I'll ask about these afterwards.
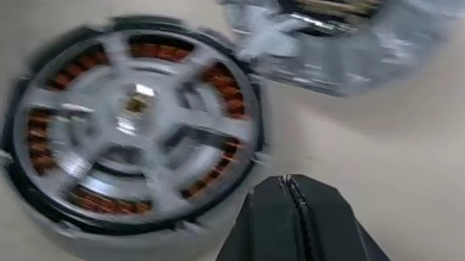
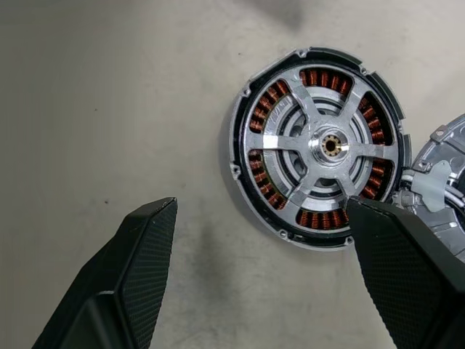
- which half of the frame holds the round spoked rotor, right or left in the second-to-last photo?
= left
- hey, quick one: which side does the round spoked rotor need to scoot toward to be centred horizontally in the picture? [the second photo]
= left
